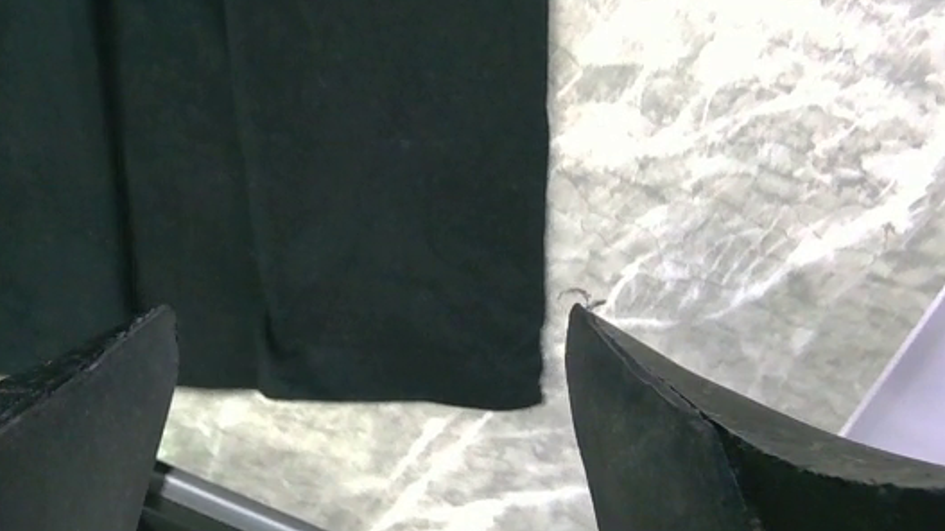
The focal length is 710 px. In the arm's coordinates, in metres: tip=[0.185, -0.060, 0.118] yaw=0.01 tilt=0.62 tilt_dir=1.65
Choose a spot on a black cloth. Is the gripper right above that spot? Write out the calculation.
Black cloth: at (205, 63)
Where the gripper would land: (396, 213)
Offset right in the picture ≈ -0.065 m
Offset up in the picture ≈ 0.052 m
Picture right, in the arm's axes = (cos(yaw), sin(yaw)) = (cos(0.01), sin(0.01)) = (1.000, 0.010)
Picture up, in the arm's axes = (-sin(yaw), cos(yaw)) = (-0.010, 1.000)
Move = offset right * picture right + offset up * picture up = -0.065 * (1.000, 0.010) + 0.052 * (-0.010, 1.000) = (-0.066, 0.051) m
New position = tip + move = (0.185, -0.060) + (-0.066, 0.051) = (0.119, -0.009) m
Length of the move = sqrt((-0.066)^2 + 0.051^2) = 0.083 m
Lined up (within 0.02 m)? 0.083 >= 0.02, so no
